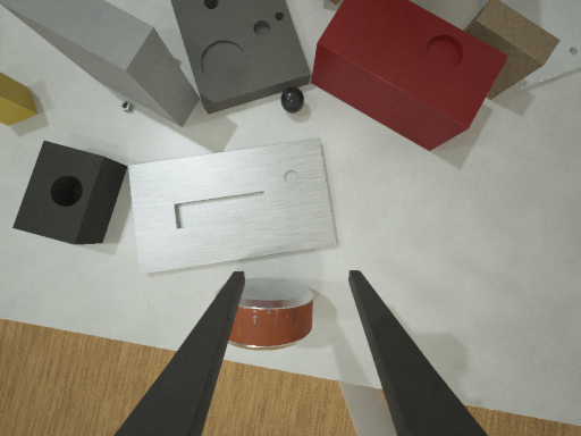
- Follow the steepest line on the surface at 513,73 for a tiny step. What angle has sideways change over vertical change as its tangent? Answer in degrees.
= 0
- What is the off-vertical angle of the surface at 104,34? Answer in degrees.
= 90
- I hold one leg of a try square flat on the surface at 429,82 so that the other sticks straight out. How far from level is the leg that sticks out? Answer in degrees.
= 90
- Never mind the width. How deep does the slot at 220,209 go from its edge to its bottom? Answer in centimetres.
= 0.6
